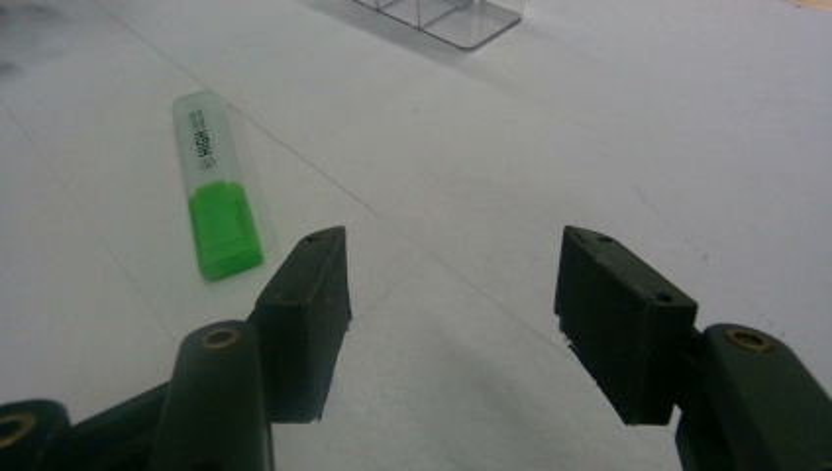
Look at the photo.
In camera coordinates, the highlighter has a depth of 19 cm.
